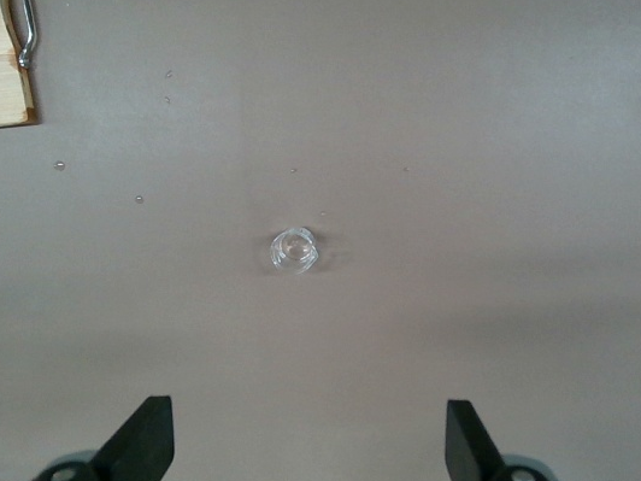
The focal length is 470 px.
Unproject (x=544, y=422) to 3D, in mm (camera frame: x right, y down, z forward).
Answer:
(293, 239, 594)

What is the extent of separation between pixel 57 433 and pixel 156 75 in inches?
18.84

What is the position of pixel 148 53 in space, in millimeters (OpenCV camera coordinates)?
(-197, -215, 542)

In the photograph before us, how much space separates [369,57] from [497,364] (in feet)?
1.343

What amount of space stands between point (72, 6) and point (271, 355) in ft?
1.536

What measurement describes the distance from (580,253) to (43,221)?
2.156ft

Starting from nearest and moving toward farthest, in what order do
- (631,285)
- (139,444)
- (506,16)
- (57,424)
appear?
(139,444)
(506,16)
(631,285)
(57,424)

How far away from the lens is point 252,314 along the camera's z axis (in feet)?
1.928

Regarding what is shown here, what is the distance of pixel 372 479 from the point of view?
2.029ft

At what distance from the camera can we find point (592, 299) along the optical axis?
564mm

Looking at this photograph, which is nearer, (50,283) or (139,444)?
(139,444)

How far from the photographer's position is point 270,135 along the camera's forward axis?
550 millimetres

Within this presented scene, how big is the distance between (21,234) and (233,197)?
266 millimetres

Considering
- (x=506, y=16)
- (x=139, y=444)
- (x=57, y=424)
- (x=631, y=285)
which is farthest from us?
(x=57, y=424)

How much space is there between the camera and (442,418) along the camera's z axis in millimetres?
599

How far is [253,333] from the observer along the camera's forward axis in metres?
0.592

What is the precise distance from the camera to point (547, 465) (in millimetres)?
604

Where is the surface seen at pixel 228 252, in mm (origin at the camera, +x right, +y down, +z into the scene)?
(-112, 15, 576)

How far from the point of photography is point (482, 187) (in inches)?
21.59

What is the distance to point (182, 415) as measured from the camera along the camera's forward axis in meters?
0.615

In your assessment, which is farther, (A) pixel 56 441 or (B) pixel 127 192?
(A) pixel 56 441

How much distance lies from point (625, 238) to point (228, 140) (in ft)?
1.628

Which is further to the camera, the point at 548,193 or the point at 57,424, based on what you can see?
the point at 57,424
